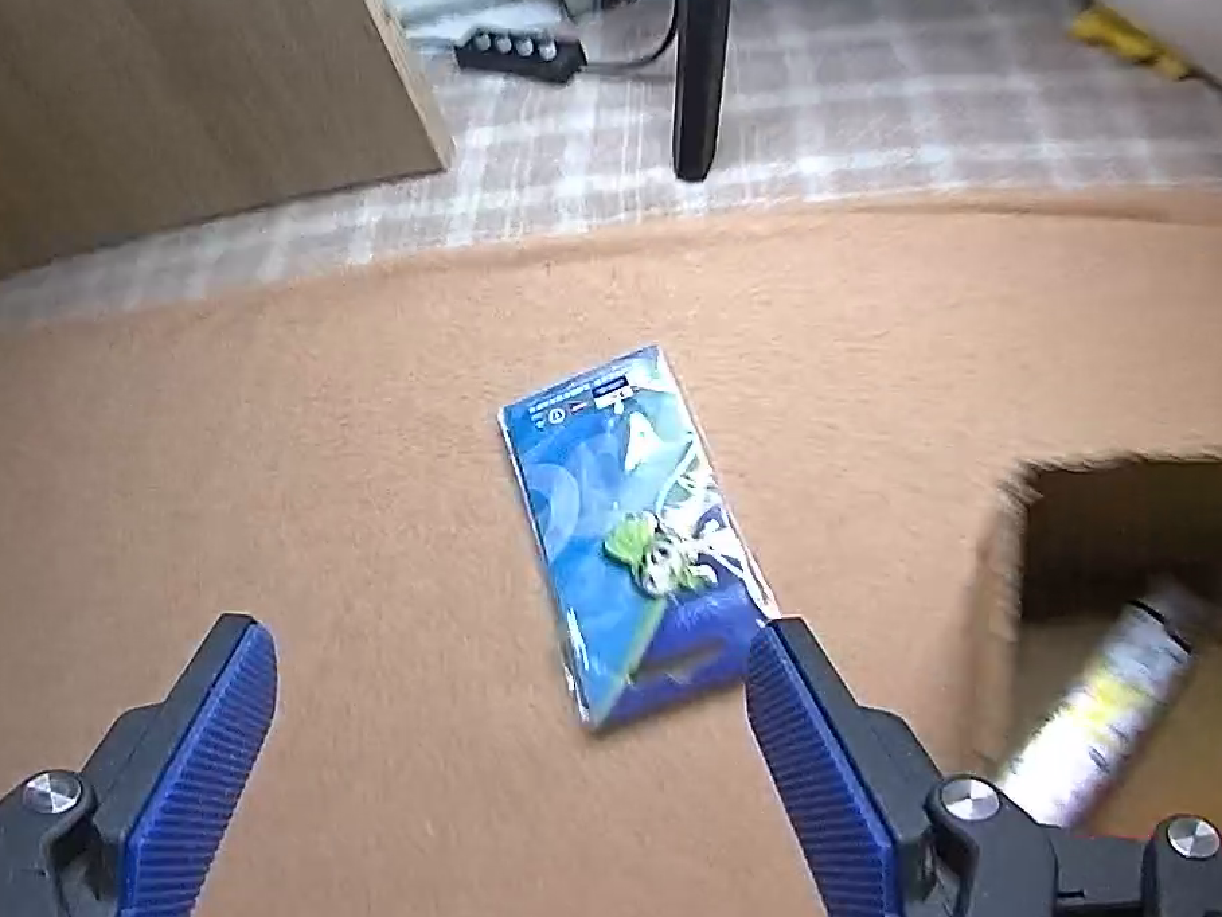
Width of the blue packet at pixel (663,599) please. Tell me briefly. The blue packet at pixel (663,599) is approximately 56 millimetres in width.
